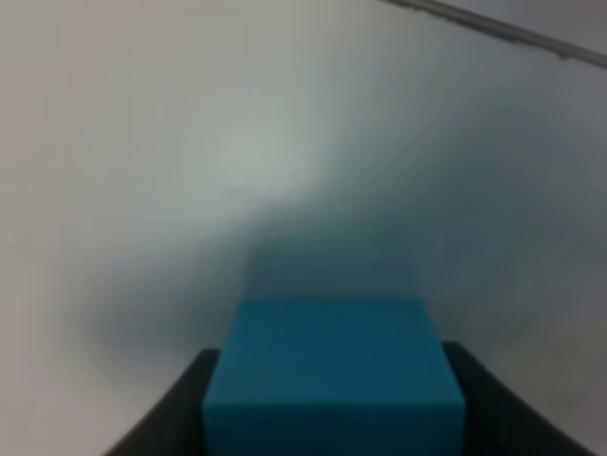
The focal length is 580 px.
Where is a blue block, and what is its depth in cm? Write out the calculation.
Location: (319, 377)
Opposite edges: (213, 377), (453, 377)
Apparent size = 453 - 213 = 240 px
True size ≈ 4.1 cm
Depth = focal length * true size / apparent size = 580 * 4.1 / 240 = 9.9 cm
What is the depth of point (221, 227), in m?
0.13
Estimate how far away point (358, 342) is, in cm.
11.0
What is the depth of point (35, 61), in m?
0.12
